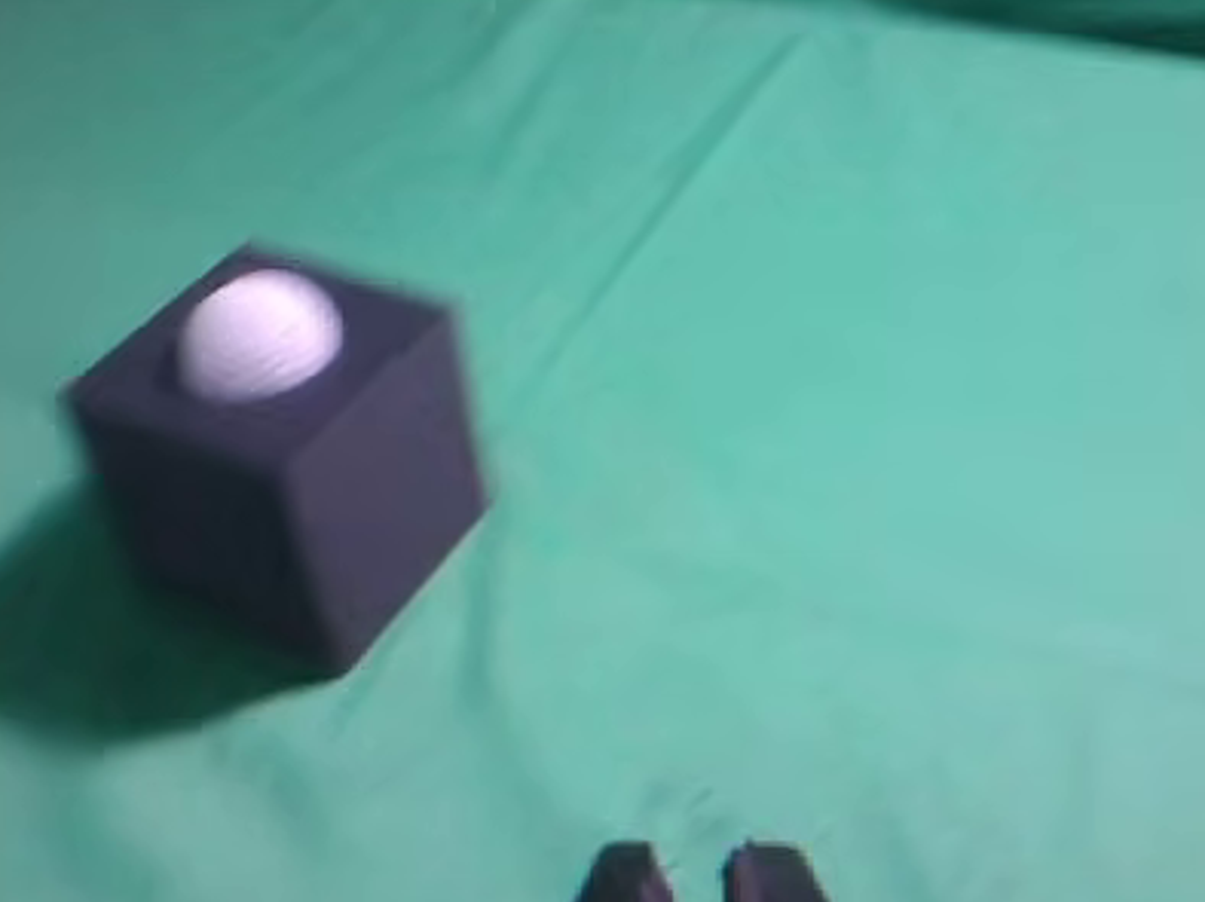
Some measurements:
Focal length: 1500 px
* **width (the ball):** 4 cm
